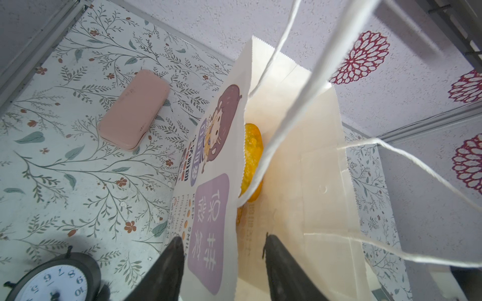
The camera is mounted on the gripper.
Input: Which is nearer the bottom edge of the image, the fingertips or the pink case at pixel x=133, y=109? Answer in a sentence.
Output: The fingertips are nearer the bottom of the image than the pink case at pixel x=133, y=109.
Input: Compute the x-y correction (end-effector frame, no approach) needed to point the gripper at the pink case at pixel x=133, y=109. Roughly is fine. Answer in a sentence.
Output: Move 0.18 metres left and 0.01 metres up to align with the pink case.
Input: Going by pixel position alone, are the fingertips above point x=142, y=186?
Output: No.
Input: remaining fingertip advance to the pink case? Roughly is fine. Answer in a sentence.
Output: That'd be 0.27 metres.
